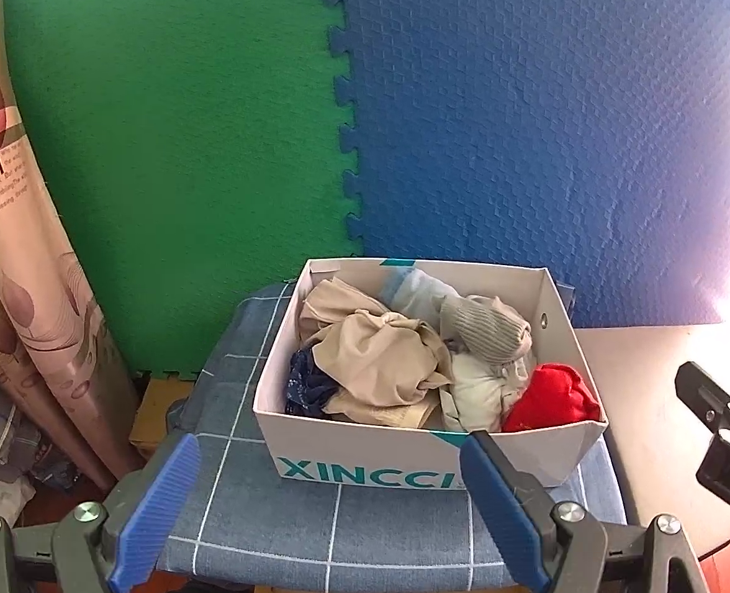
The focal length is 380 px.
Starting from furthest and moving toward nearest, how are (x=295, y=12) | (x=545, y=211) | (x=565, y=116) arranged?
(x=545, y=211) > (x=565, y=116) > (x=295, y=12)

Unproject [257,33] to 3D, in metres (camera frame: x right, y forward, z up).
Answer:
(-0.130, 0.405, 0.352)

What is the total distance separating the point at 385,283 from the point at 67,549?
0.395m

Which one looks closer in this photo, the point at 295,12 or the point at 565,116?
the point at 295,12

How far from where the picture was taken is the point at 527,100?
0.467 metres

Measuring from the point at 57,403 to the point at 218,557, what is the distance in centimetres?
60.4

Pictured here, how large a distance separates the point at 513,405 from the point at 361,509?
0.168 metres

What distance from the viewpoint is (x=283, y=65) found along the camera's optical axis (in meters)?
0.443

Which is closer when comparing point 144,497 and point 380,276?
point 144,497

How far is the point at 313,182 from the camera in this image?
0.563m

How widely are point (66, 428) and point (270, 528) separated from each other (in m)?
0.650

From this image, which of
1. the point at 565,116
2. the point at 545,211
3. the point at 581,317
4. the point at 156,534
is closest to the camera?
the point at 156,534

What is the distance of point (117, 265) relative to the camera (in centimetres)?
62.3

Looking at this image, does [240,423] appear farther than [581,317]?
No

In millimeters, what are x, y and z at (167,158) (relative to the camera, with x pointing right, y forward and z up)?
(-306, 520, 225)

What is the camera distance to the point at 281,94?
1.548 feet

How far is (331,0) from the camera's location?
1.227 ft

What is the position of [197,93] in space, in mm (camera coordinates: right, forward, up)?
(-232, 459, 300)

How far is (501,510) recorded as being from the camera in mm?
82

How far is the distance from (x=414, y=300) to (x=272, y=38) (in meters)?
0.386

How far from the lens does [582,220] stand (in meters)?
0.584

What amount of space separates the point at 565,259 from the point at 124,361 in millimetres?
933

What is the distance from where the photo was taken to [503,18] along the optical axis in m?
0.385
